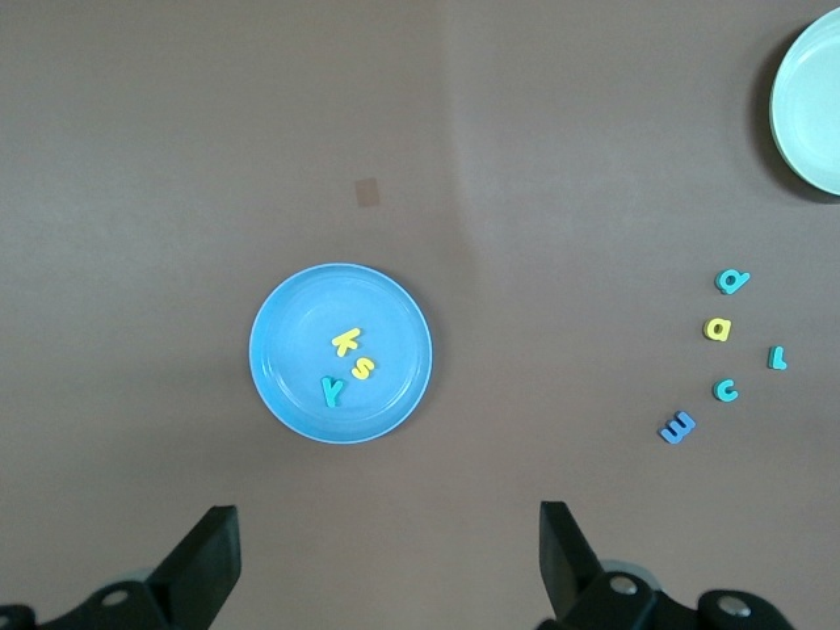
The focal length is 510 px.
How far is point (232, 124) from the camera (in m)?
0.55
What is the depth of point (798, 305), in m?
0.57
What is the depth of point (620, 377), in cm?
57.9
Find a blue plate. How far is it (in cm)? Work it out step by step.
Pixel: (395, 394)
Endpoints: (250, 354), (432, 354)
Apparent size = 432 − 250 = 182 px
Actual size ≈ 19.8 cm
Depth = focal length × actual size ÷ apparent size = 510 × 19.8 ÷ 182 = 55.5 cm
